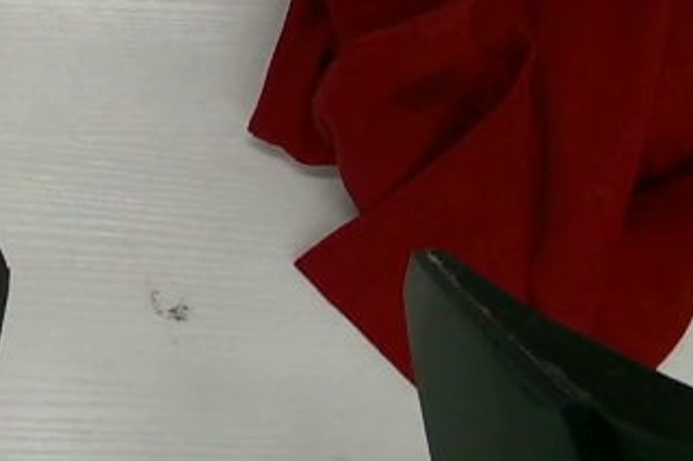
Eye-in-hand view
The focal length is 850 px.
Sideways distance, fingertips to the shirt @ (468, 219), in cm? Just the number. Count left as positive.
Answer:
-8.9
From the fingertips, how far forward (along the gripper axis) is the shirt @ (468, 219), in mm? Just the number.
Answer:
95
